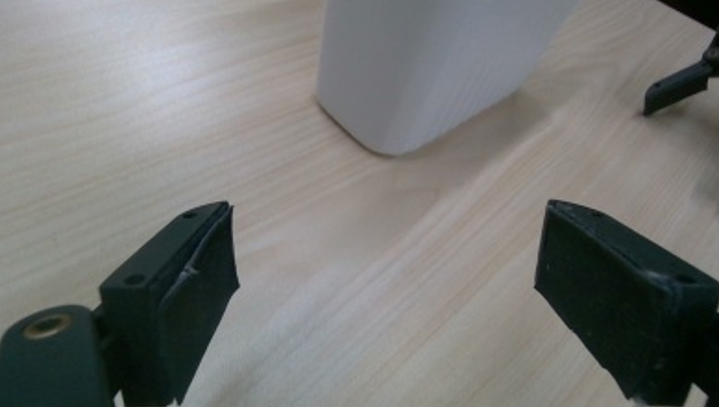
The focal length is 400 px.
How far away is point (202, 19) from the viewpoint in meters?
0.249

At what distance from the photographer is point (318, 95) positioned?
0.706 feet

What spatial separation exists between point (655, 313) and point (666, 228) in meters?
0.203

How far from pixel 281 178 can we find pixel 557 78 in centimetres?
22.9

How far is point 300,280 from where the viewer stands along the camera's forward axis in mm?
160

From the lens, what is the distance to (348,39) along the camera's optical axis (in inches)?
6.94

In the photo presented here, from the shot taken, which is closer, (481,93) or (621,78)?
(481,93)

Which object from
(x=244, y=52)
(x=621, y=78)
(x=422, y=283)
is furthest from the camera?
(x=621, y=78)

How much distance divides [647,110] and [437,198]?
0.197 metres

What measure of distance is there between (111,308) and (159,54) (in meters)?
0.201

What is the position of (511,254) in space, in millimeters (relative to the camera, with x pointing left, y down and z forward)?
(-72, 24, 192)

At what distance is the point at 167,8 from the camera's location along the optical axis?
24.8cm

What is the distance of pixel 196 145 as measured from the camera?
0.620ft

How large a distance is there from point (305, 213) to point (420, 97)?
0.072 metres

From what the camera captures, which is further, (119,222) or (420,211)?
(420,211)

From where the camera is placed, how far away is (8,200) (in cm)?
15.3

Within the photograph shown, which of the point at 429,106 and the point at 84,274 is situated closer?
the point at 84,274

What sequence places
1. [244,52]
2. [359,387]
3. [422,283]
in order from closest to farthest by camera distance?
[359,387] → [422,283] → [244,52]

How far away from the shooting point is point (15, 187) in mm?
156

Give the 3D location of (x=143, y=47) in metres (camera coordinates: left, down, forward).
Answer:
(0.123, -0.089, 0.222)

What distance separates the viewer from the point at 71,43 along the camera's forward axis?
212mm

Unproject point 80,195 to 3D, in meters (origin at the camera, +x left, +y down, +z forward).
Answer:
(0.115, -0.003, 0.161)

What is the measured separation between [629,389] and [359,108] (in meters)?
0.153
